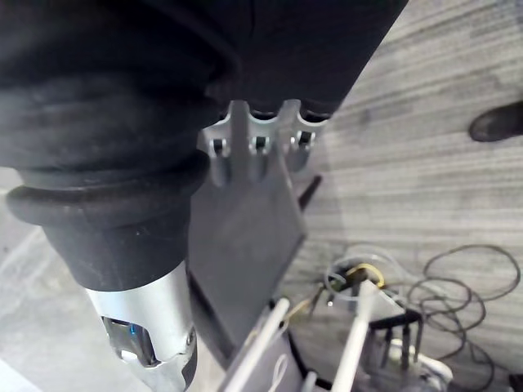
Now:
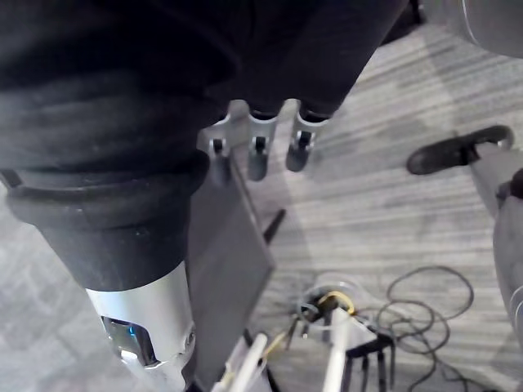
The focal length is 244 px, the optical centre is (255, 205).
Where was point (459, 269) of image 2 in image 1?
[510, 249]
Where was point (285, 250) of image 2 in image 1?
[318, 219]
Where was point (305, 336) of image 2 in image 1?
[330, 304]
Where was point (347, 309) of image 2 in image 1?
[377, 282]
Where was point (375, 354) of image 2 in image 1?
[400, 328]
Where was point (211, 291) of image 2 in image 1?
[249, 251]
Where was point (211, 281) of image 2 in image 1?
[249, 241]
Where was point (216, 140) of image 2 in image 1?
on the gripper
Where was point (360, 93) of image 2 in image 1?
[424, 42]
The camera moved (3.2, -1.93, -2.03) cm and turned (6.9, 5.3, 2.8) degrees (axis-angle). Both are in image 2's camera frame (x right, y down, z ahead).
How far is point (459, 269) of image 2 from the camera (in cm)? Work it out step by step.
In image 1: (510, 249)
Lens distortion: too large to triangulate
Estimated depth ≈ 65.7 cm
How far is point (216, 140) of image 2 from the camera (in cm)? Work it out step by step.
In image 1: it moves with the camera, so can't triangulate
Estimated depth ≈ 19.8 cm
